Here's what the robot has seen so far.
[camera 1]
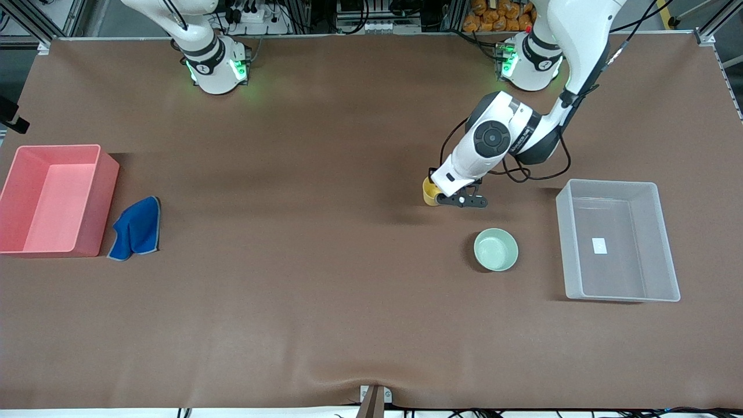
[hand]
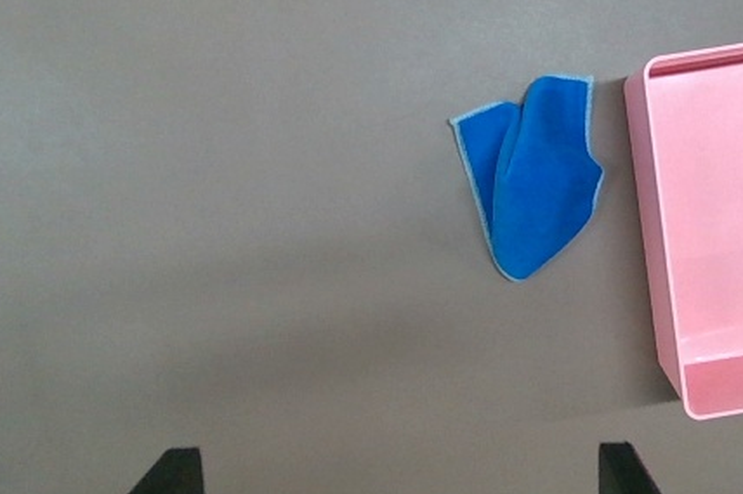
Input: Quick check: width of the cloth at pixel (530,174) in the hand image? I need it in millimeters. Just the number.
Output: 121
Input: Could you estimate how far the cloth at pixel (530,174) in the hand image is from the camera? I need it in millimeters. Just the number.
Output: 616
